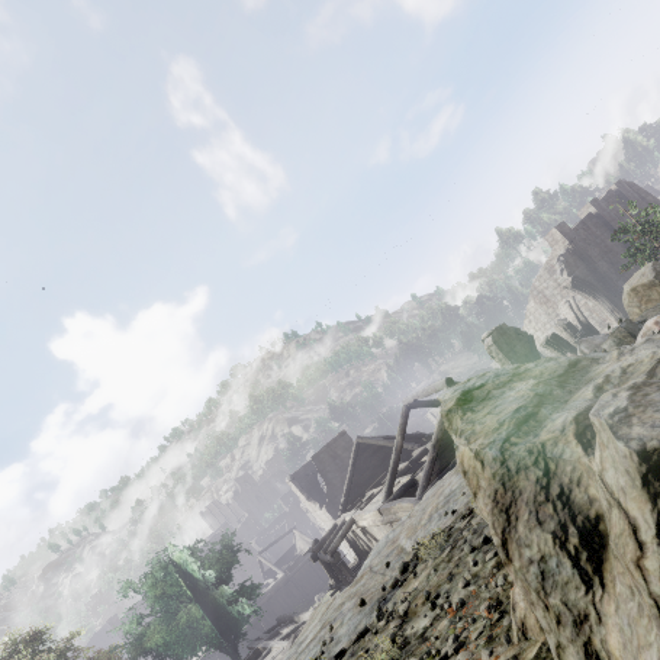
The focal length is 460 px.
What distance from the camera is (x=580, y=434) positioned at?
1676 mm

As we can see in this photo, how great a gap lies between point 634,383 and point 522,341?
26.6 meters

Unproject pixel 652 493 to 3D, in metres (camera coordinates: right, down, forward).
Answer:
(0.85, 0.44, 1.14)

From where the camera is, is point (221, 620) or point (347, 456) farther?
point (347, 456)

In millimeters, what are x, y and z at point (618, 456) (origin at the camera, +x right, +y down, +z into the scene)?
(829, 367, 1257)

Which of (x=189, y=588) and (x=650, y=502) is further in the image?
(x=189, y=588)

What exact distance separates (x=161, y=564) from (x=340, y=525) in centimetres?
1218

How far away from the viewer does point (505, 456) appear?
6.10 ft

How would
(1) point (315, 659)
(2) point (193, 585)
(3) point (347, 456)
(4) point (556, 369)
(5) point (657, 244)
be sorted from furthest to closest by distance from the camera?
1. (3) point (347, 456)
2. (2) point (193, 585)
3. (5) point (657, 244)
4. (1) point (315, 659)
5. (4) point (556, 369)

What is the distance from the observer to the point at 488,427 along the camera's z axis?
2.17m

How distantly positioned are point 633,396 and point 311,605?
4696 cm

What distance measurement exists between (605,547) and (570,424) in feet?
1.49

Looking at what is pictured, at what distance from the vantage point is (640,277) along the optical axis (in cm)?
729

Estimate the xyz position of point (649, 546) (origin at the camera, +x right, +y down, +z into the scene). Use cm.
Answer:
(84, 57, 113)

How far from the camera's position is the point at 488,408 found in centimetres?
243

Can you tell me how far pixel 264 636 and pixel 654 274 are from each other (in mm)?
26136

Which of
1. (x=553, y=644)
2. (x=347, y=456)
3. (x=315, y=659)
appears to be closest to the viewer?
(x=553, y=644)

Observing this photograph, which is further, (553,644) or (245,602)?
(245,602)

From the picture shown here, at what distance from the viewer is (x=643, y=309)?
24.9ft

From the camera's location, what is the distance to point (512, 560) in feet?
5.42

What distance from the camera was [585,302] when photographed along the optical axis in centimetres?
3557

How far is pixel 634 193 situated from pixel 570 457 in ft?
151

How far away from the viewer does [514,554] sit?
1.65 m
